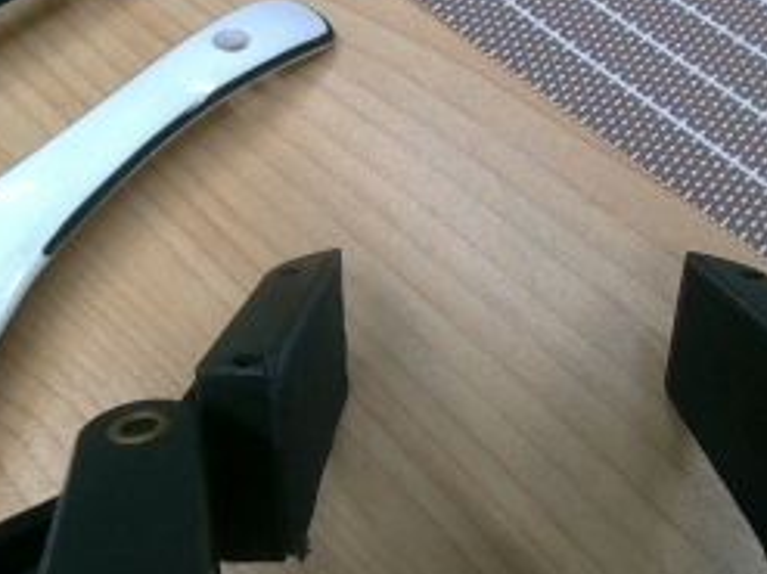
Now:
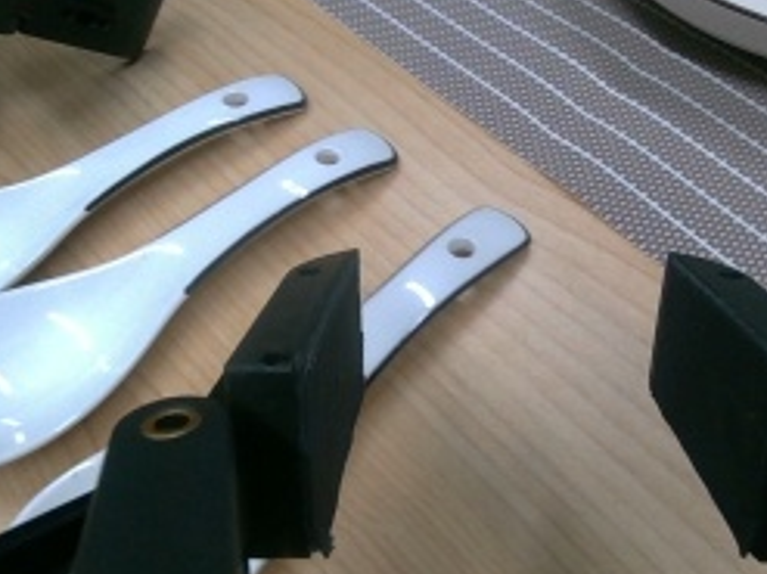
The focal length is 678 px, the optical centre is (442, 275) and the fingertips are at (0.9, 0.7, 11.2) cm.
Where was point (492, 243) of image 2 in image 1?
[274, 36]
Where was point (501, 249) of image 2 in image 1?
[286, 44]
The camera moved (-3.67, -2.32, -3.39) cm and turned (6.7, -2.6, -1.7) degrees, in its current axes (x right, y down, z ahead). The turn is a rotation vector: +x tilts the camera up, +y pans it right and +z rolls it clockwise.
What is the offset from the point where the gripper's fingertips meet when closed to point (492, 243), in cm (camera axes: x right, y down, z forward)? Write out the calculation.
In image 1: (274, 36)
Lens distortion: small
Corrected for the turn = (274, 36) rotated by (-6.7, 2.6, 1.7) degrees = (317, 120)
Disparity in x = 317 - 492 = -175 px
Pixels from centre = 317 - 442 = -125 px
Depth = (focal length * move right - pixels from centre * move ahead) / disparity = (678 * (-3.67) - (-125) * (-3.39)) / (-175) = (-2488.26 - 423.75) / (-175) = -2912.01 / (-175) = 16.6 cm
Right of the camera = (x - centre x) * depth / focal length = (492 - 442) * 16.6 / 678 = 1.2 cm
Down from the camera = (y - centre y) * depth / focal length = (243 - 275) * 16.6 / 678 = -0.8 cm
Offset = (right, down, depth) - fingertips = (1.2, -0.8, 16.6) - (0.9, 0.7, 11.2) = (0.3, -1.5, 5.4) cm
Would closing now pinch that exact spot? no
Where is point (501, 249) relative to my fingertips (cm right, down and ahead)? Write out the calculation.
In image 1: (286, 44)
Lens distortion: small
Corrected for the turn = (286, 44) rotated by (-6.7, 2.6, 1.7) degrees = (328, 127)
Disparity in x = 328 - 501 = -173 px
Pixels from centre = 328 - 442 = -114 px
Depth = (focal length * move right - pixels from centre * move ahead) / disparity = (678 * (-3.67) - (-114) * (-3.39)) / (-173) = (-2488.26 - 386.46) / (-173) = -2874.72 / (-173) = 16.6 cm
Right of the camera = (x - centre x) * depth / focal length = (501 - 442) * 16.6 / 678 = 1.4 cm
Down from the camera = (y - centre y) * depth / focal length = (249 - 275) * 16.6 / 678 = -0.6 cm
Offset = (right, down, depth) - fingertips = (1.4, -0.6, 16.6) - (0.9, 0.7, 11.2) = (0.5, -1.3, 5.4) cm
Would closing now pinch that exact spot? no
